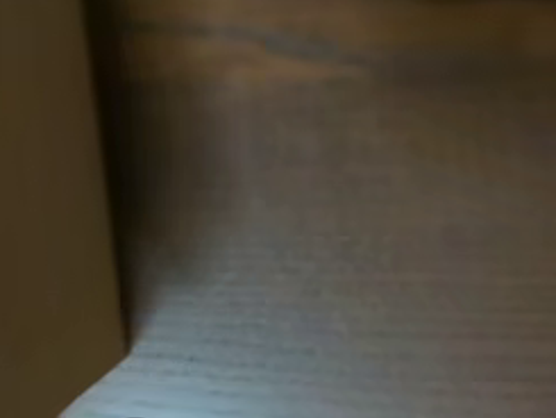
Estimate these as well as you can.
which of pixel column 5, row 107 and pixel column 393, row 337 does the camera see from farther away
Use a full sentence.
In this photo, of pixel column 5, row 107 and pixel column 393, row 337, the more distant one is pixel column 393, row 337.

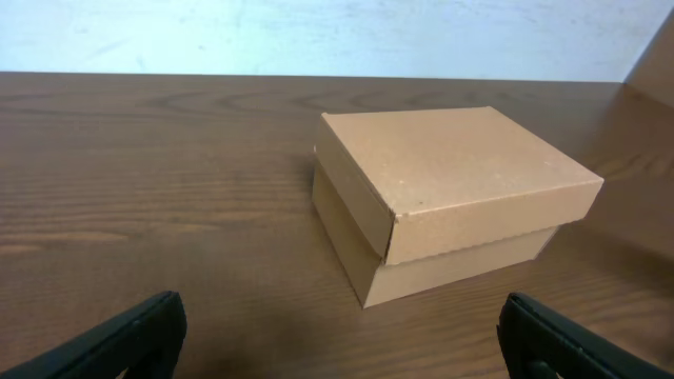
which of pixel column 320, row 341 and pixel column 218, row 174 does the camera see from farther away
Use a full sentence.
In this photo, of pixel column 320, row 341 and pixel column 218, row 174, the more distant one is pixel column 218, row 174.

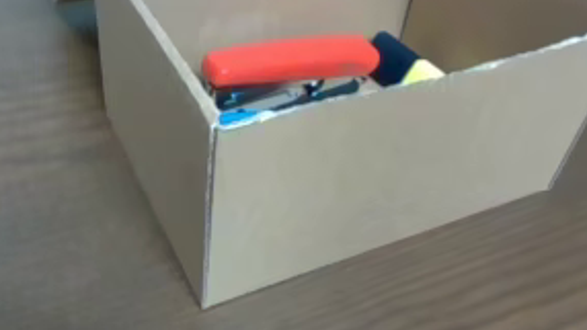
which of pixel column 448, row 162 and pixel column 185, row 23 does the camera see from farther away
Use a full sentence.
In this photo, of pixel column 448, row 162 and pixel column 185, row 23, the more distant one is pixel column 185, row 23.

